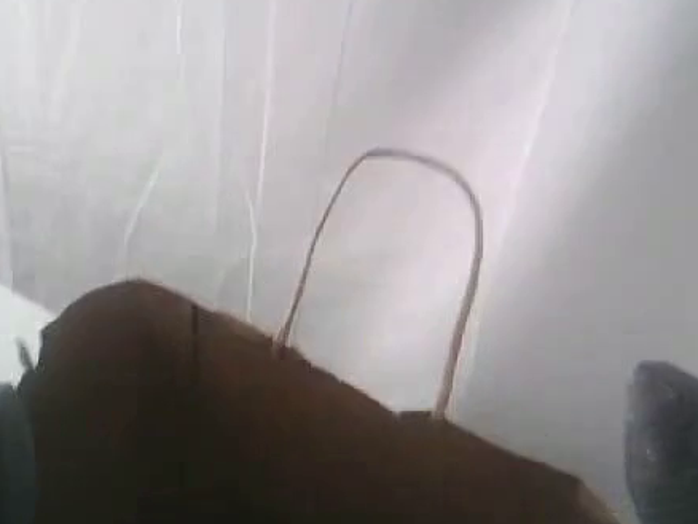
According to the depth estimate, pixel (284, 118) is 601 millimetres from the camera.
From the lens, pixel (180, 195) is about 688 millimetres away.
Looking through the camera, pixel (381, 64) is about 544 millimetres away.
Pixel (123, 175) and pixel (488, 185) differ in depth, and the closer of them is pixel (488, 185).
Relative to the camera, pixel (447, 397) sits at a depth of 640 millimetres.
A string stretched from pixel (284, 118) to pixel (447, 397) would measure 257 millimetres.
